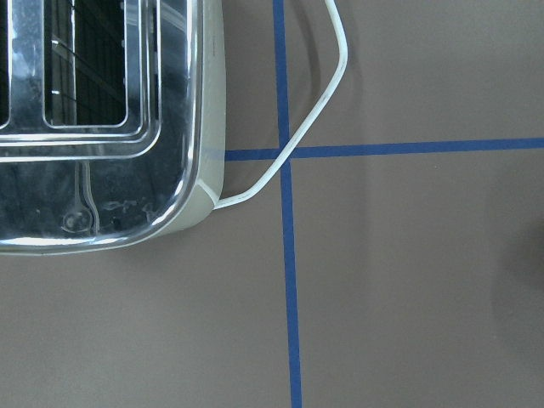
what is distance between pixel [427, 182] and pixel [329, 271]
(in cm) 12.6 cm
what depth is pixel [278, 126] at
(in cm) 36.6 cm
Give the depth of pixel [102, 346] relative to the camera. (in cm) 35.8 cm
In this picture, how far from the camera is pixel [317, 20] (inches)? 14.5 in
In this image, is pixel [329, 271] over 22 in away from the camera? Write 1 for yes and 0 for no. 0
